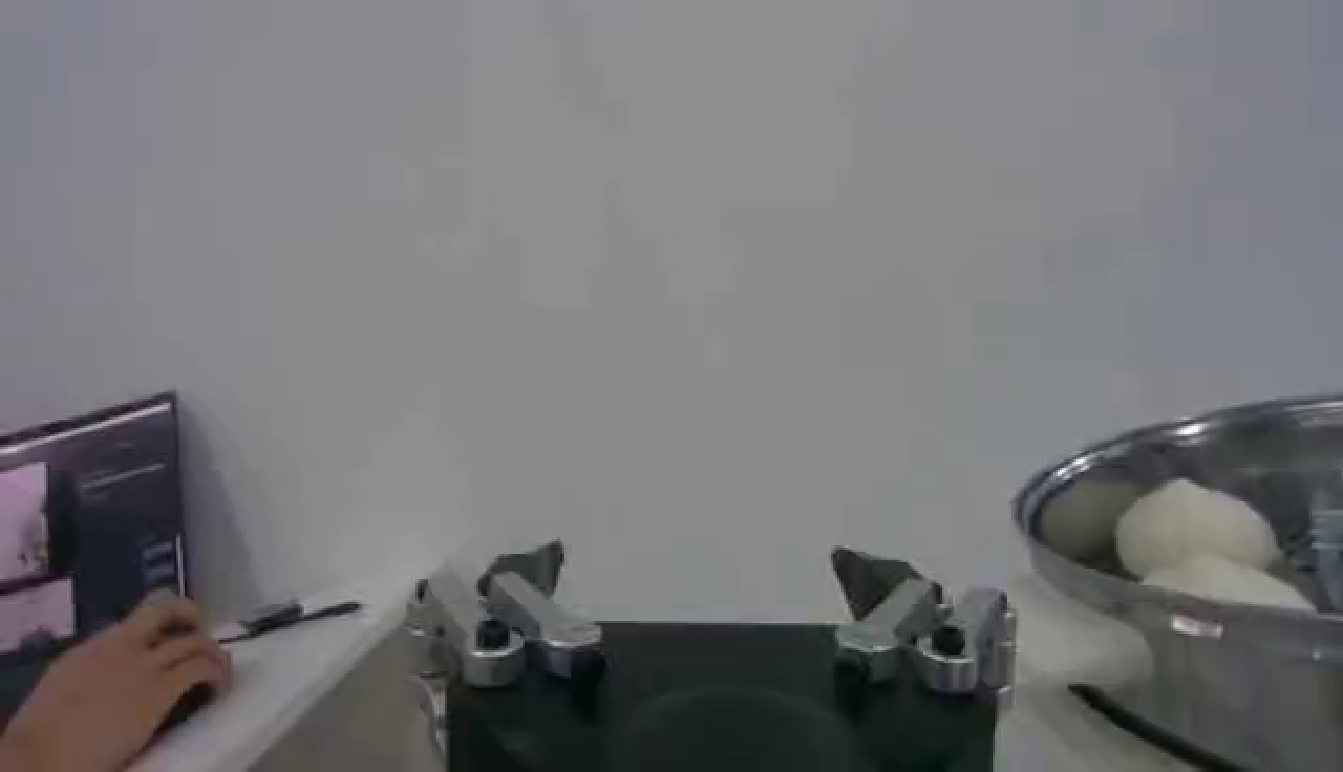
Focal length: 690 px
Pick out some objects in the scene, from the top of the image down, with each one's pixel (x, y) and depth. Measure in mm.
- black laptop: [93, 519]; 723 mm
- white bun: [1174, 523]; 405 mm
- white bun: [1213, 577]; 328 mm
- black pen: [286, 615]; 643 mm
- silver metal bowl: [1253, 687]; 249 mm

